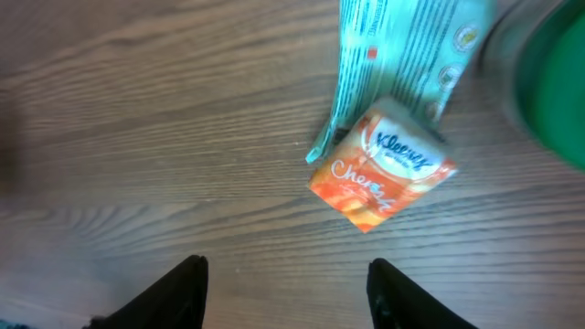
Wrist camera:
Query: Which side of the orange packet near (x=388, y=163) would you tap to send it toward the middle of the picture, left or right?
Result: right
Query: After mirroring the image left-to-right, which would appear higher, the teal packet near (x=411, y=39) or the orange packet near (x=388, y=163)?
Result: the teal packet
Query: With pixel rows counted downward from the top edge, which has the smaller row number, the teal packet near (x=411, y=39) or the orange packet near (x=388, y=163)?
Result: the teal packet
